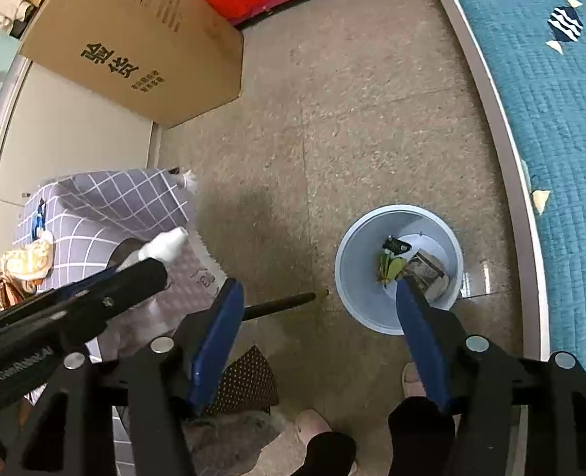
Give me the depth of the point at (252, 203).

approx. 41.9 in

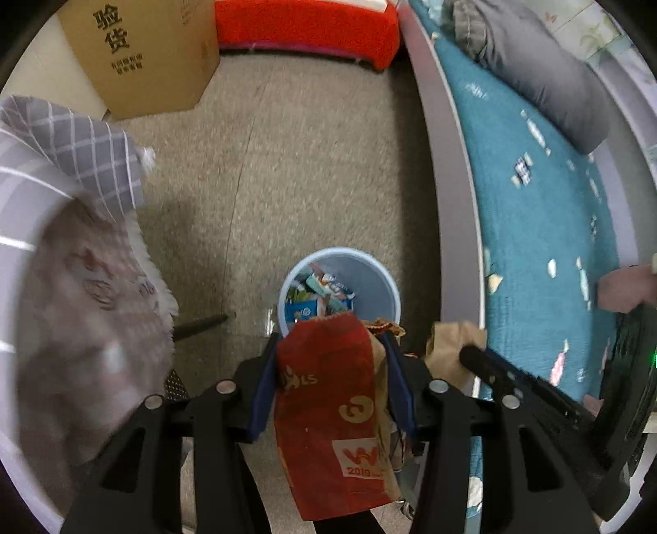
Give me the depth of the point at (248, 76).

approx. 31.2 in

